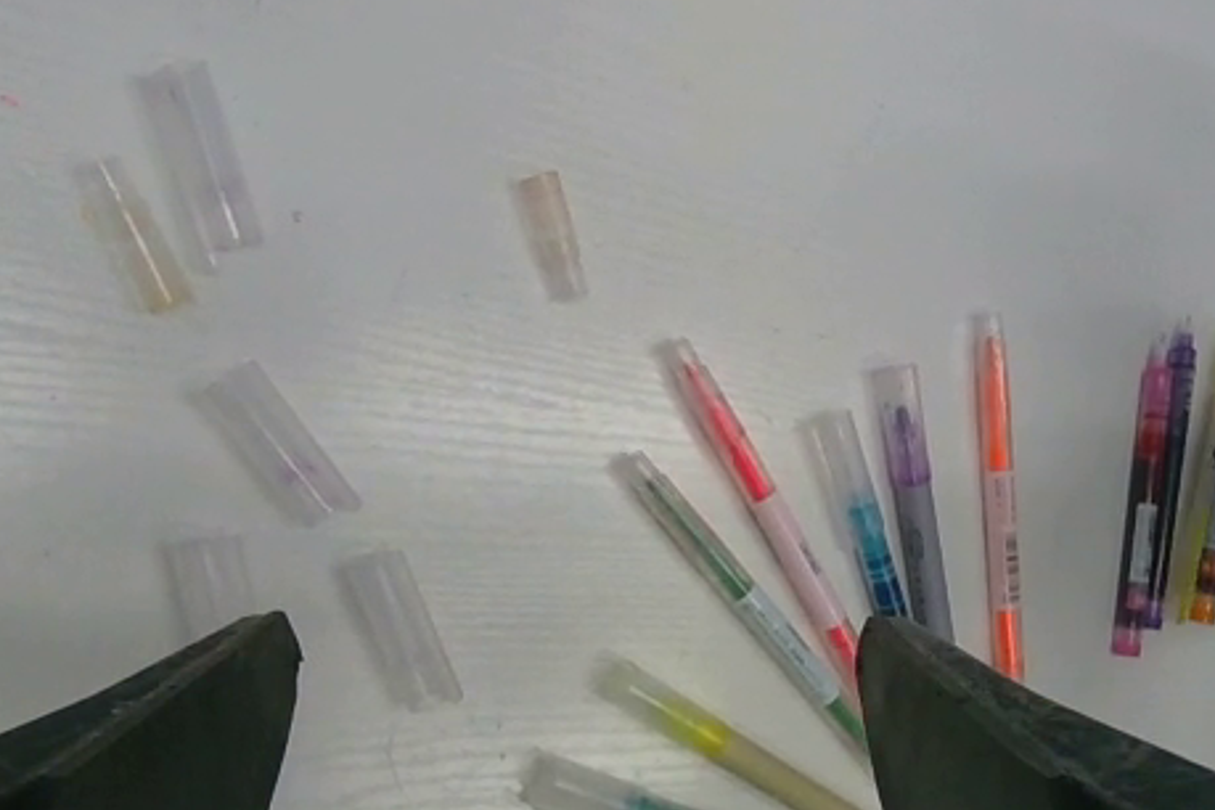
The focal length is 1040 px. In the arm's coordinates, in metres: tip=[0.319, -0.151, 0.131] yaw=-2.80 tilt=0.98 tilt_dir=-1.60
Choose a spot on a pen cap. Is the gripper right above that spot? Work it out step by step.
Pen cap: at (570, 792)
Where the gripper would land: (364, 589)
Gap right in the image: about 0.057 m
Gap up in the image: about -0.058 m
Image right, in the arm's axes = (cos(yaw), sin(yaw)) = (cos(-2.80), sin(-2.80)) = (-0.942, -0.335)
Image up, in the arm's axes = (-sin(yaw), cos(yaw)) = (0.335, -0.942)
Move = gap right * image right + gap up * image up = 0.057 * (-0.942, -0.335) + (-0.058) * (0.335, -0.942) = (-0.073, 0.036) m
Target = tip + move = (0.319, -0.151) + (-0.073, 0.036) = (0.246, -0.115) m
Distance to move = sqrt((-0.073)^2 + 0.036^2) = 0.081 m
Lined up (within 0.02 m)? 0.081 >= 0.02, so no
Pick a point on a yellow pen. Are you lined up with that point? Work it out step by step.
Yellow pen: at (628, 686)
Where the gripper would land: (364, 589)
Gap right in the image: about 0.074 m
Gap up in the image: about -0.030 m
Image right, in the arm's axes = (cos(yaw), sin(yaw)) = (cos(-2.80), sin(-2.80)) = (-0.942, -0.335)
Image up, in the arm's axes = (-sin(yaw), cos(yaw)) = (0.335, -0.942)
Move = gap right * image right + gap up * image up = 0.074 * (-0.942, -0.335) + (-0.030) * (0.335, -0.942) = (-0.080, 0.003) m
Target = tip + move = (0.319, -0.151) + (-0.080, 0.003) = (0.239, -0.148) m
Distance to move = sqrt((-0.080)^2 + 0.003^2) = 0.080 m
Lined up (within 0.02 m)? 0.080 >= 0.02, so no
